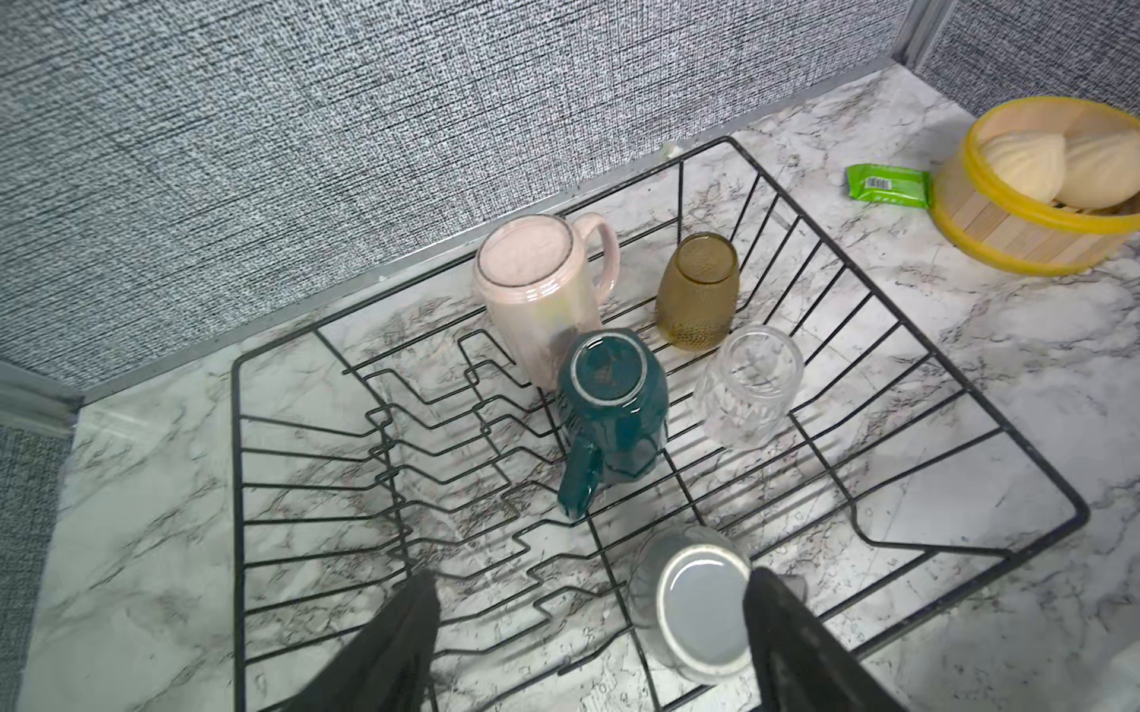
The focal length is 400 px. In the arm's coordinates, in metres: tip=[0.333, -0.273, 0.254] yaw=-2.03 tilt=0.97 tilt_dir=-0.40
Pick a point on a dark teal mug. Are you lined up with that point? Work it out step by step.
Dark teal mug: at (611, 377)
Where the gripper would land if lowered vertically: (609, 591)
Error right in the image ≈ 0.008 m
Error up in the image ≈ 0.103 m
Image right, in the arm's axes = (cos(yaw), sin(yaw)) = (cos(-2.03), sin(-2.03)) = (-0.443, -0.896)
Image up, in the arm's axes = (-sin(yaw), cos(yaw)) = (0.896, -0.443)
Move = error right × image right + error up × image up = 0.008 × (-0.443, -0.896) + 0.103 × (0.896, -0.443) = (0.089, -0.053) m
New position = tip + move = (0.333, -0.273) + (0.089, -0.053) = (0.422, -0.326) m
Length of the move = √(0.089² + (-0.053)²) = 0.104 m
Lined up (within 0.02 m)? 0.104 ≥ 0.02, so no
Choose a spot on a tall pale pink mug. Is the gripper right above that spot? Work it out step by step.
Tall pale pink mug: at (544, 298)
Where the gripper would land if lowered vertically: (609, 591)
Error right in the image ≈ -0.036 m
Error up in the image ≈ 0.163 m
Image right, in the arm's axes = (cos(yaw), sin(yaw)) = (cos(-2.03), sin(-2.03)) = (-0.443, -0.896)
Image up, in the arm's axes = (-sin(yaw), cos(yaw)) = (0.896, -0.443)
Move = error right × image right + error up × image up = -0.036 × (-0.443, -0.896) + 0.163 × (0.896, -0.443) = (0.162, -0.040) m
New position = tip + move = (0.333, -0.273) + (0.162, -0.040) = (0.495, -0.313) m
Length of the move = √(0.162² + (-0.040)²) = 0.167 m
Lined up (within 0.02 m)? 0.167 ≥ 0.02, so no
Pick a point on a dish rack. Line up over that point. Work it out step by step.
Dish rack: at (401, 446)
Where the gripper would land if lowered vertically: (609, 591)
Error right in the image ≈ -0.194 m
Error up in the image ≈ 0.113 m
Image right, in the arm's axes = (cos(yaw), sin(yaw)) = (cos(-2.03), sin(-2.03)) = (-0.443, -0.896)
Image up, in the arm's axes = (-sin(yaw), cos(yaw)) = (0.896, -0.443)
Move = error right × image right + error up × image up = -0.194 × (-0.443, -0.896) + 0.113 × (0.896, -0.443) = (0.187, 0.124) m
New position = tip + move = (0.333, -0.273) + (0.187, 0.124) = (0.520, -0.149) m
Length of the move = √(0.187² + 0.124²) = 0.224 m
Lined up before the move (within 0.02 m)? 0.224 ≥ 0.02, so no
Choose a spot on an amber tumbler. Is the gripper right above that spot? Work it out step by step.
Amber tumbler: at (698, 290)
Where the gripper would land if lowered vertically: (609, 591)
Error right in the image ≈ 0.077 m
Error up in the image ≈ 0.192 m
Image right, in the arm's axes = (cos(yaw), sin(yaw)) = (cos(-2.03), sin(-2.03)) = (-0.443, -0.896)
Image up, in the arm's axes = (-sin(yaw), cos(yaw)) = (0.896, -0.443)
Move = error right × image right + error up × image up = 0.077 × (-0.443, -0.896) + 0.192 × (0.896, -0.443) = (0.138, -0.154) m
New position = tip + move = (0.333, -0.273) + (0.138, -0.154) = (0.471, -0.427) m
Length of the move = √(0.138² + (-0.154)²) = 0.207 m
Lined up (within 0.02 m)? 0.207 ≥ 0.02, so no
